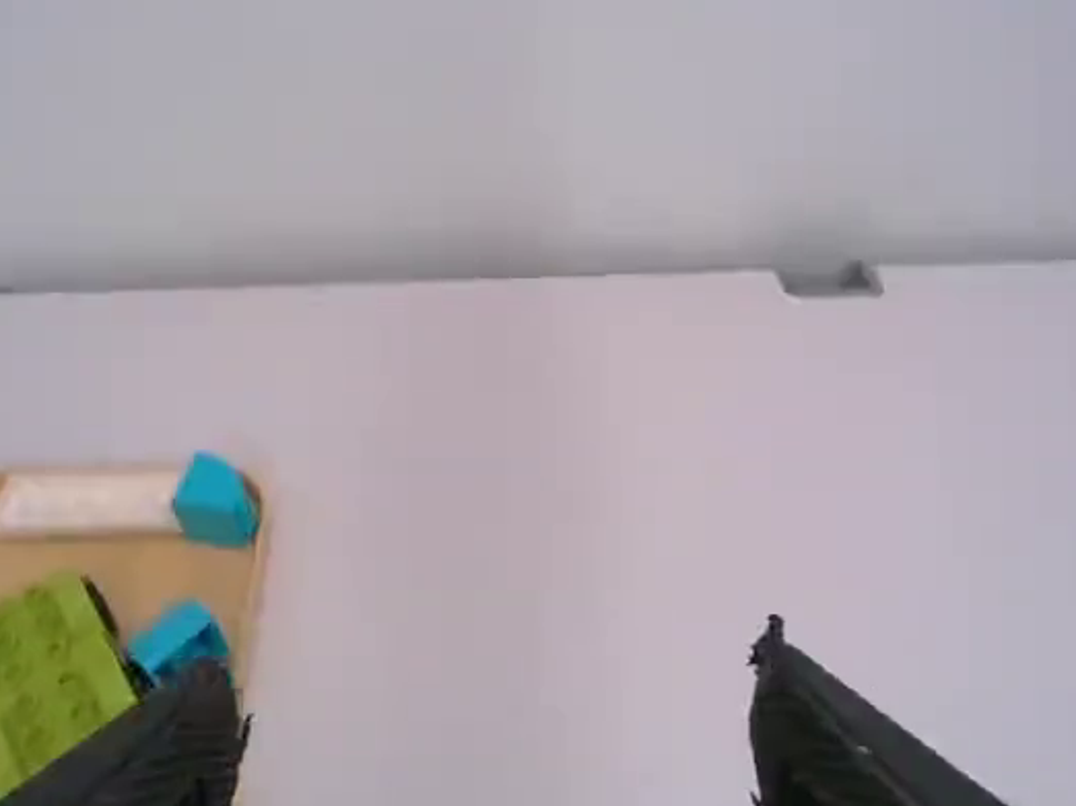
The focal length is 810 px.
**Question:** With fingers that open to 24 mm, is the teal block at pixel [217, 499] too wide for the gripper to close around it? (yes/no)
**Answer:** Yes

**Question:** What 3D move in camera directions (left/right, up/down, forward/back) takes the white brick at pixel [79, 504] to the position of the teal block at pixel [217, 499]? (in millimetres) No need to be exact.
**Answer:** Right by 74 mm, up by 5 mm, back by 19 mm

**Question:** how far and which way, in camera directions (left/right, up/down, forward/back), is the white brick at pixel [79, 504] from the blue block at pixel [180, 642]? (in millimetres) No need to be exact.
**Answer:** Left by 76 mm, up by 46 mm, forward by 68 mm

